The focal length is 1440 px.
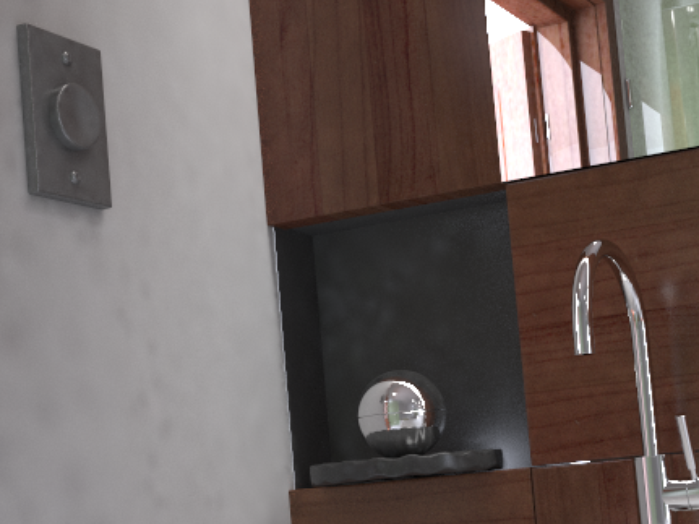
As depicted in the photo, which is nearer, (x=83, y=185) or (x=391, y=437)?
(x=83, y=185)

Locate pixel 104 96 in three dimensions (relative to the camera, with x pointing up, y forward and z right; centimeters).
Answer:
(17, 153, -25)

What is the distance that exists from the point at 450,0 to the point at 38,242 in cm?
56

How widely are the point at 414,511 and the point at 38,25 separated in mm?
653

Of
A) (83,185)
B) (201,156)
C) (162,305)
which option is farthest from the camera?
(201,156)

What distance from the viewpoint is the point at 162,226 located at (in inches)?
62.2

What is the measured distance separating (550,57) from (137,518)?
0.66 m

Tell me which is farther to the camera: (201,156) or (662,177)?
(201,156)

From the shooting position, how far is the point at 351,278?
1831mm

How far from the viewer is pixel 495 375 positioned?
1718 mm

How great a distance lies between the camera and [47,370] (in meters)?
1.38

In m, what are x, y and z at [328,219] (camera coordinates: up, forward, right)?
(0.05, 1.75, -0.02)

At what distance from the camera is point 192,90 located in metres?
1.67

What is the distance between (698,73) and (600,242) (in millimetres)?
255

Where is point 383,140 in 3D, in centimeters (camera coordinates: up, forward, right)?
(14, 169, 4)

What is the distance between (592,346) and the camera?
1306 mm

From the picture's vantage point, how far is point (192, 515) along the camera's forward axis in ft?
5.05

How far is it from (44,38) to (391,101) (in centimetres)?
42

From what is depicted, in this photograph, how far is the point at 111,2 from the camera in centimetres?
156

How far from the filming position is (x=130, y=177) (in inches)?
60.8

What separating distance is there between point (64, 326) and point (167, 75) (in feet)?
1.16

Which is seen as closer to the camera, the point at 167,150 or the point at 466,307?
the point at 167,150

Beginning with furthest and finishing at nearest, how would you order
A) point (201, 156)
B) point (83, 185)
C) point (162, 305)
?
point (201, 156), point (162, 305), point (83, 185)
